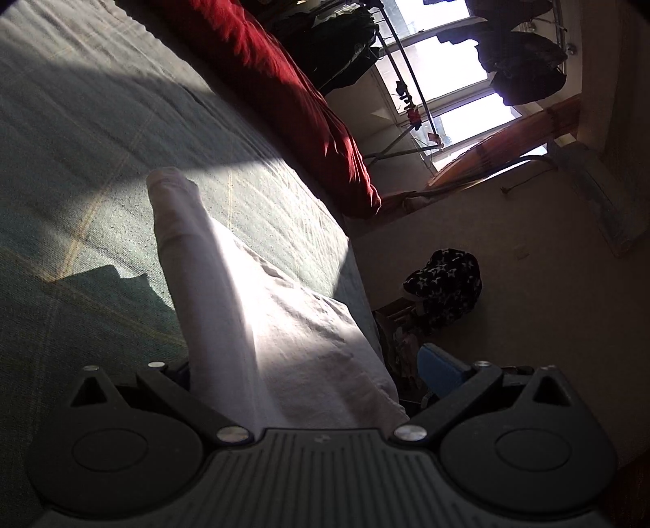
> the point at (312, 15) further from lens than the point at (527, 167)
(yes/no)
No.
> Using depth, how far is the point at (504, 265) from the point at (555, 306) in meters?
~0.39m.
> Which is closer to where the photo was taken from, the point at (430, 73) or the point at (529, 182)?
The point at (529, 182).
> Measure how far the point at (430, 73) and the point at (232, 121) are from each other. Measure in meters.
~2.58m.
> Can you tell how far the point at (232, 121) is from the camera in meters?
~0.49m.
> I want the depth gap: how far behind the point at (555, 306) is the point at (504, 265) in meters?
~0.24m.
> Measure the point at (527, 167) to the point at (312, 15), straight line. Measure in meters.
~1.74m.
